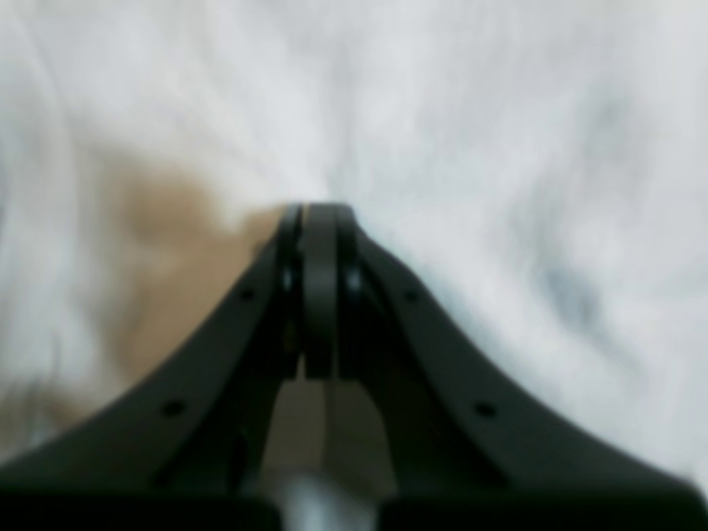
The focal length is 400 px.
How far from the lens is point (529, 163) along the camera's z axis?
118mm

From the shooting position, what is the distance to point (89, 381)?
0.151 m

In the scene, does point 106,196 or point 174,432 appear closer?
point 174,432

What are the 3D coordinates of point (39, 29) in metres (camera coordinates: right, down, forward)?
(-0.103, -0.077, 0.125)

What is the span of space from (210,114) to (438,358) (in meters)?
0.103

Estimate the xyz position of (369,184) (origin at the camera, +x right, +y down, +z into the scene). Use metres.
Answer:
(0.004, -0.025, 0.124)

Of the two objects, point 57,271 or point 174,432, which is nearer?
point 174,432

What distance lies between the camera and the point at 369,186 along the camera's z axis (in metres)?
0.124

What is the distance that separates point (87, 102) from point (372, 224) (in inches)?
4.03

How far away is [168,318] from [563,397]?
133 mm

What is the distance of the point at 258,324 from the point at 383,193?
6.4 centimetres

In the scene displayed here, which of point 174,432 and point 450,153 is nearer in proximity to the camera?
point 174,432

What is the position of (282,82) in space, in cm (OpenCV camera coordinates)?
(-2.2, -5.5, 12.1)

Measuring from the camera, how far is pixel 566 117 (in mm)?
115

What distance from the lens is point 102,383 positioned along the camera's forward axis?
5.94 inches

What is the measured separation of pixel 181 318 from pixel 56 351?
59 millimetres

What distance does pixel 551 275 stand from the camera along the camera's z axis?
0.404ft

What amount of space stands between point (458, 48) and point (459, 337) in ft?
0.273

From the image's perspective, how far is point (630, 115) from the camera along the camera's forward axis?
0.112 m

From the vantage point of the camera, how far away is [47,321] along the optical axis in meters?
0.147

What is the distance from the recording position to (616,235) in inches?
4.63
